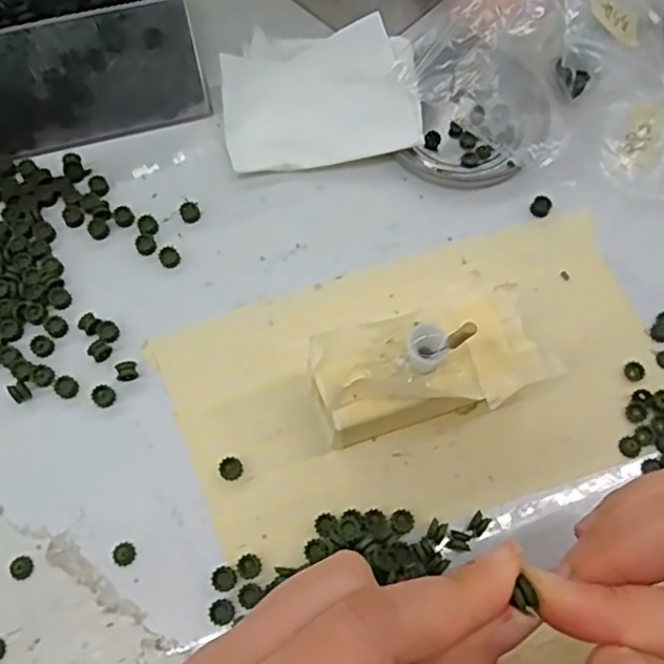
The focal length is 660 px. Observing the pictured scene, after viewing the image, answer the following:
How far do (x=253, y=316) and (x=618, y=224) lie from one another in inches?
6.55

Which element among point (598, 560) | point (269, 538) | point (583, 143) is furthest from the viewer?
point (583, 143)

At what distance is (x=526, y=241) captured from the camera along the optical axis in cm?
29.4

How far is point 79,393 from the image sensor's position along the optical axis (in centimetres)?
27.0

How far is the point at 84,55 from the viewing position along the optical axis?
0.33 m

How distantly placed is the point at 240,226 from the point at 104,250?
0.201 feet

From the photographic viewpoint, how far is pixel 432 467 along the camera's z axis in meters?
0.26

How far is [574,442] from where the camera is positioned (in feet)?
0.86

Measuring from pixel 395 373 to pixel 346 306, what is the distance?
5.5 centimetres

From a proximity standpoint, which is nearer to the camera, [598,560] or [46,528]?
[598,560]

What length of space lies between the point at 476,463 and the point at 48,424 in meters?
0.17

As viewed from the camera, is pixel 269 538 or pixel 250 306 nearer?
pixel 269 538

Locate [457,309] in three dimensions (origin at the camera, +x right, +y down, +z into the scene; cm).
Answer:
(4.7, -0.8, 24.8)

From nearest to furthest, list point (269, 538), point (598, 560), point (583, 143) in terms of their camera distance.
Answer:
point (598, 560), point (269, 538), point (583, 143)

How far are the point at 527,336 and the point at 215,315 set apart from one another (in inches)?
5.08

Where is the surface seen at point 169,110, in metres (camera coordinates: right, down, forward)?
(-0.078, -0.106, 0.316)

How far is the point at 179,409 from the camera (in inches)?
10.58

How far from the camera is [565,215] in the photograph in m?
0.30

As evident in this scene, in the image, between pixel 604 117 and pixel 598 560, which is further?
pixel 604 117

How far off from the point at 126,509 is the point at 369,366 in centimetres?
10.9

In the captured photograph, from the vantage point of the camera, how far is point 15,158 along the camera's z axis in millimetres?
310

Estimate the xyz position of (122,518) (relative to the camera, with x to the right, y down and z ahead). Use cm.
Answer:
(-8.0, 7.1, 25.4)

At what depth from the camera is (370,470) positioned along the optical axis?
25.8 cm
